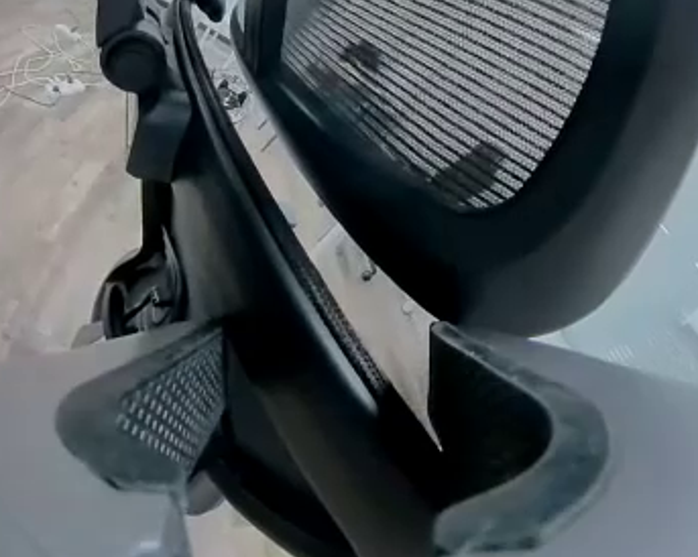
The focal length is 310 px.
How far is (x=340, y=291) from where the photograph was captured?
1.834 m

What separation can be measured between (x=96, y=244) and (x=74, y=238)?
81 millimetres

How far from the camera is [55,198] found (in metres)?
0.820

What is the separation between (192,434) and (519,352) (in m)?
0.100

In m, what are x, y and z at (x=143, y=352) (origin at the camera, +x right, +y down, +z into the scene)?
(-0.054, 0.023, 0.076)

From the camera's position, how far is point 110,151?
1.076 metres

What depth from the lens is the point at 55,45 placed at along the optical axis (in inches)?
37.40

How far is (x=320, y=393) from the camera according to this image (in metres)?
0.107

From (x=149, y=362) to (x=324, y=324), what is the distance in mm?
52

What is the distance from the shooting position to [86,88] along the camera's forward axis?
3.474ft

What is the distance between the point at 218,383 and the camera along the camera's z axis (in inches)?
4.25

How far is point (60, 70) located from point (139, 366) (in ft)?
6.462

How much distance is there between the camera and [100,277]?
2.832 feet

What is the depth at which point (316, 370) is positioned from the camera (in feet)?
0.345

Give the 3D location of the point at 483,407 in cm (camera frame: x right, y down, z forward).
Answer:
(3.8, 3.9, 8.8)

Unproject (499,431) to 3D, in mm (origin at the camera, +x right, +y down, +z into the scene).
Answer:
(40, 44, 81)
